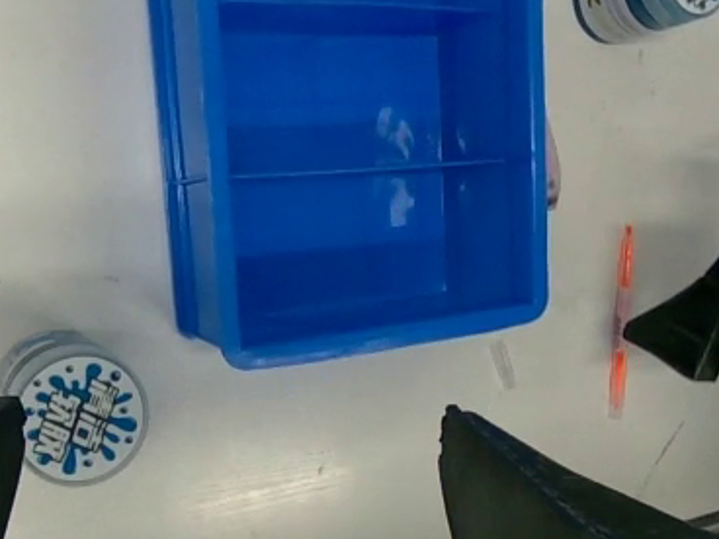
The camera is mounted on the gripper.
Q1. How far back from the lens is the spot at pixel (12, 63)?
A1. The distance from the camera to the spot at pixel (12, 63) is 14.7 inches.

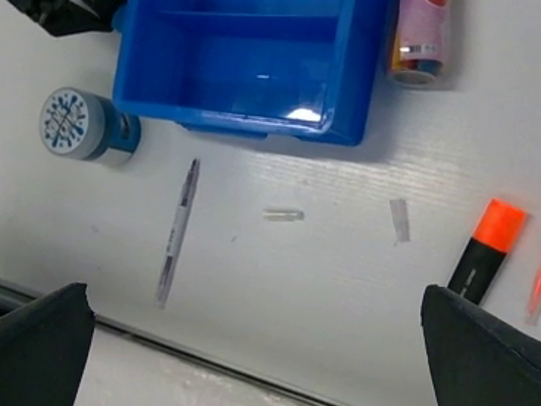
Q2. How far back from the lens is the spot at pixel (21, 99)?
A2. The distance from the camera to the spot at pixel (21, 99) is 25.7 inches.

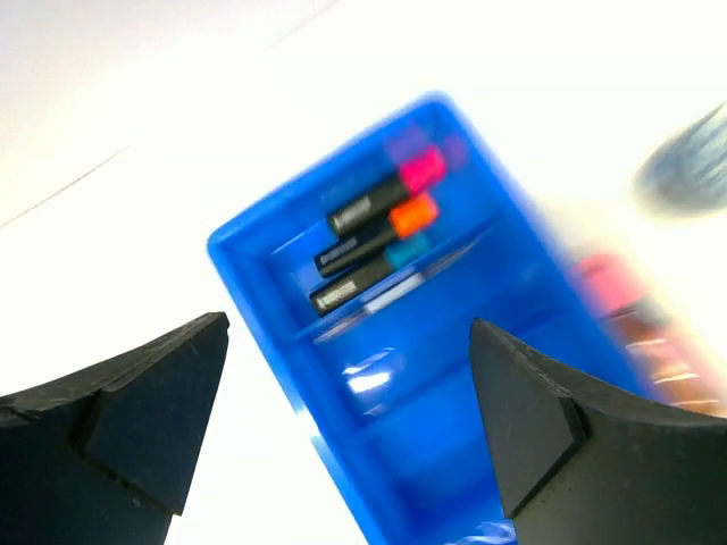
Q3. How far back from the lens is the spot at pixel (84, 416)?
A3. The distance from the camera to the spot at pixel (84, 416) is 3.0 inches.

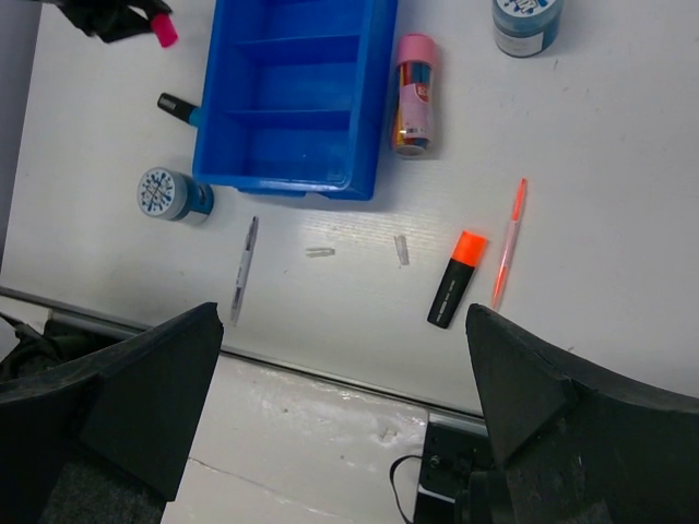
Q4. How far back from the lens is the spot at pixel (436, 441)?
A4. The distance from the camera to the spot at pixel (436, 441) is 17.9 inches.

